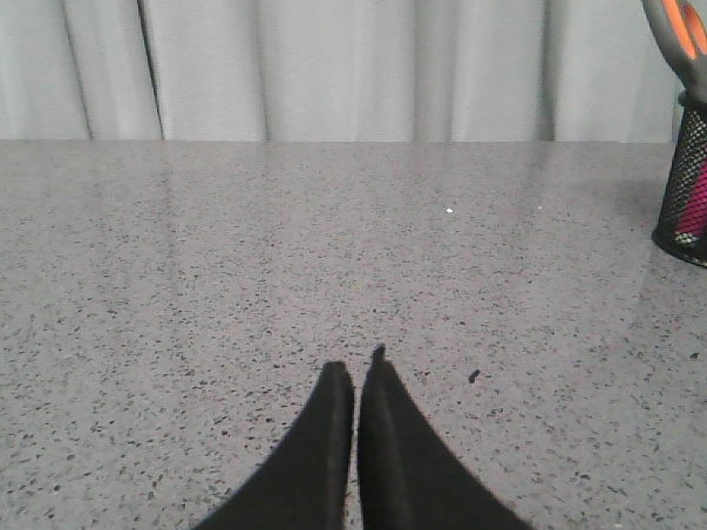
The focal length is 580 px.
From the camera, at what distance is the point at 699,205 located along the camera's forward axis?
356mm

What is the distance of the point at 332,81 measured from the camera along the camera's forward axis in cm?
60.2

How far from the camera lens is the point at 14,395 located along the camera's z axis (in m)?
0.248

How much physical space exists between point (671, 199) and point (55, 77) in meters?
0.558

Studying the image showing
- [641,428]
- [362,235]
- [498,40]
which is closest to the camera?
[641,428]

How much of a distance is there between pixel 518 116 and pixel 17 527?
1.886 feet

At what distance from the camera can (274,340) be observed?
283 millimetres

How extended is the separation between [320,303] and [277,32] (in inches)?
15.14

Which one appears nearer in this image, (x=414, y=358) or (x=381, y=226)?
(x=414, y=358)

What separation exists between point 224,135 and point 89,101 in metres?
0.140

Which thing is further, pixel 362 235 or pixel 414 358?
pixel 362 235

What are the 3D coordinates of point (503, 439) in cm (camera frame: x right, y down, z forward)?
(5.8, 6.7, 22.7)

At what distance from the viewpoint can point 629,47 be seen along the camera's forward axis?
0.587 m

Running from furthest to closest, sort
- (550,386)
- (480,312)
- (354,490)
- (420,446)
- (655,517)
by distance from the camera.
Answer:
1. (480,312)
2. (550,386)
3. (655,517)
4. (354,490)
5. (420,446)

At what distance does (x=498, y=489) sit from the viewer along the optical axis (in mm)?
206

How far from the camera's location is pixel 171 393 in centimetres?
24.9

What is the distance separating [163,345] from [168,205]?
0.191 metres

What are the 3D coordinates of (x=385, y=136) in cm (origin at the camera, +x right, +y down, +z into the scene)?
(3.4, -13.9, 61.7)

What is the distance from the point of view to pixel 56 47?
1.846ft

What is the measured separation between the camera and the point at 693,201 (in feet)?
1.176

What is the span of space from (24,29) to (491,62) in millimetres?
459

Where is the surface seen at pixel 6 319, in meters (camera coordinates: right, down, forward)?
(-0.177, 0.027, 0.300)
